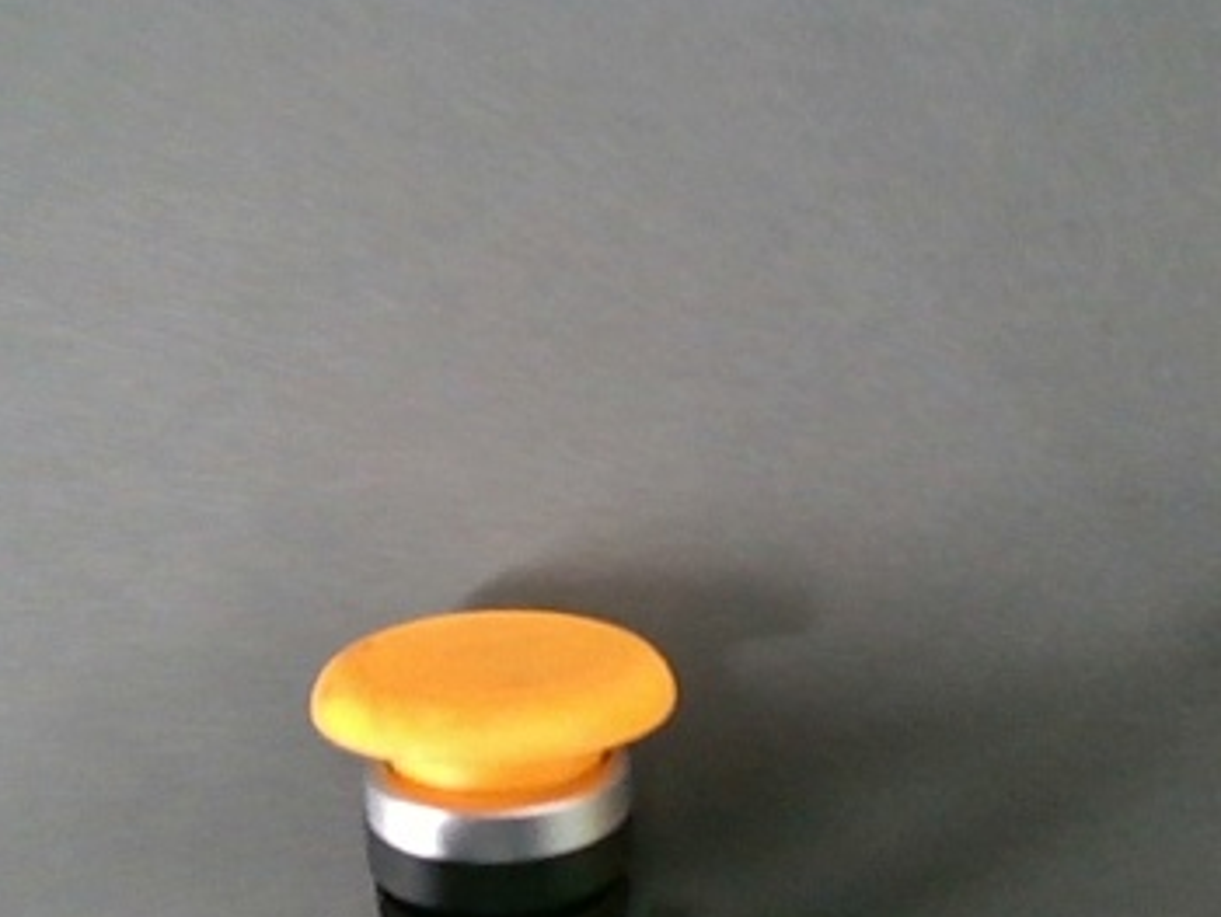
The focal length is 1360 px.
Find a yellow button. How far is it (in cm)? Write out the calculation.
Location: (497, 702)
Edge pixels: (312, 706), (671, 706)
Size in pixels = 671 - 312 = 359 px
Actual size: about 3.8 cm
Distance from the camera = focal length * actual size / size in pixels = 1360 * 3.8 / 359 = 14.4 cm
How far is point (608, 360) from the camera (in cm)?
15.5
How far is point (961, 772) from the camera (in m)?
0.16
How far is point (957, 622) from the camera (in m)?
0.15
